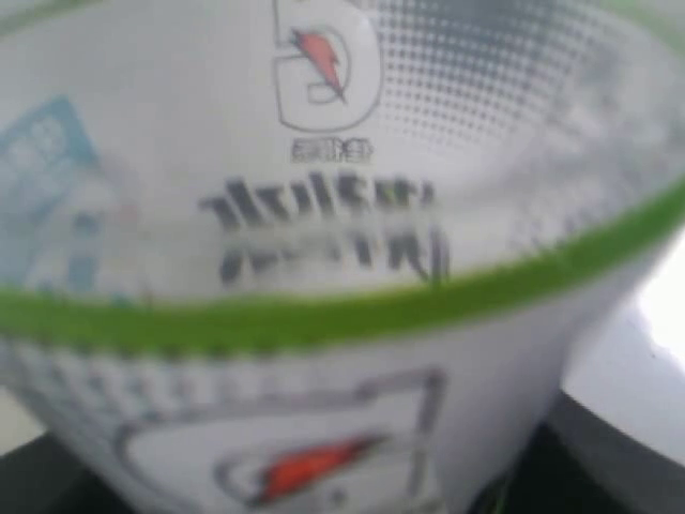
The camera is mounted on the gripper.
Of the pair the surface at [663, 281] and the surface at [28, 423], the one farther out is the surface at [663, 281].
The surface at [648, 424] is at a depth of 7 inches.
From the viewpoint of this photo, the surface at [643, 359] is 8 inches away.
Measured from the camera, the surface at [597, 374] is 8 inches away.
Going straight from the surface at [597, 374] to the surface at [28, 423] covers 8 inches.
